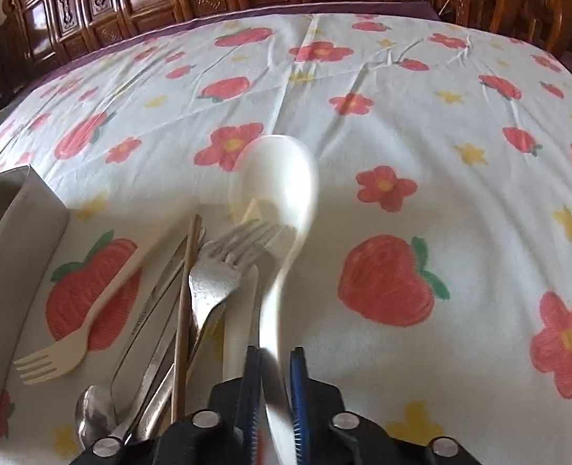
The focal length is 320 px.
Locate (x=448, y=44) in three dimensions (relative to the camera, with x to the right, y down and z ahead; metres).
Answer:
(0.204, -0.247, 0.322)

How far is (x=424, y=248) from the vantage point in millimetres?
154

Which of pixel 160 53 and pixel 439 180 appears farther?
pixel 160 53

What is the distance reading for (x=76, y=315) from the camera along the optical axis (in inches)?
6.25

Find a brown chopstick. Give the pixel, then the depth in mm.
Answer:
(186, 303), 141 mm

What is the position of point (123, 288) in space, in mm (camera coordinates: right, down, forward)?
(-92, 30, 164)

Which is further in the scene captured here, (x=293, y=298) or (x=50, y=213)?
(x=50, y=213)

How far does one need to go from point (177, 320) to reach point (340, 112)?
18.6 cm

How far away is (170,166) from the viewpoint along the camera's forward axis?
224mm

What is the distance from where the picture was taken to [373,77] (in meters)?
0.266

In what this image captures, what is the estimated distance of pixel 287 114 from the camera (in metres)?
0.240

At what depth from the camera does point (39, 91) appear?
1.745 ft

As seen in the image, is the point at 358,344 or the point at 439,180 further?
the point at 439,180

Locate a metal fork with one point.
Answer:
(225, 261)

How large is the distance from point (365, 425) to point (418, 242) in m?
0.109

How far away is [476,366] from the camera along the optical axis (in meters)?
0.115

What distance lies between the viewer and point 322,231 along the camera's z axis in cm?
16.9

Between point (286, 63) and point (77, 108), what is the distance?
0.958 ft

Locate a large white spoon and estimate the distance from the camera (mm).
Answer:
(280, 177), 162 mm

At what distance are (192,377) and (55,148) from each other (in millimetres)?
330
